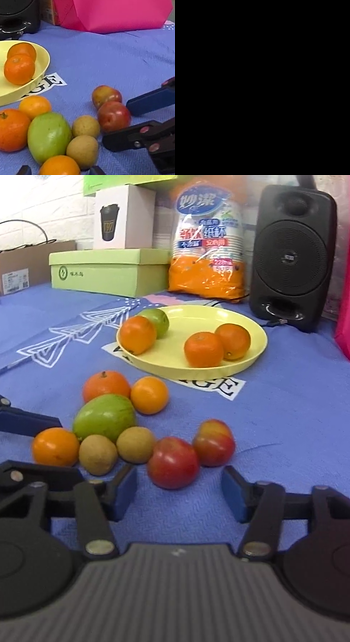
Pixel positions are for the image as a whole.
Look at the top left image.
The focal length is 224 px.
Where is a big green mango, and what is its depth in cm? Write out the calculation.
Pixel: (48, 136)
Edge pixels: (27, 145), (70, 126)
Size in pixels = √((70 - 27)² + (145 - 126)²) = 47 px
Real size ≈ 3.8 cm
Distance = focal length · real size / size in pixels = 224 · 3.8 / 47 = 18.1 cm
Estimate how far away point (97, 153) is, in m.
0.172
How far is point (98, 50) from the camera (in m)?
0.364
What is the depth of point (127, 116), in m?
0.193
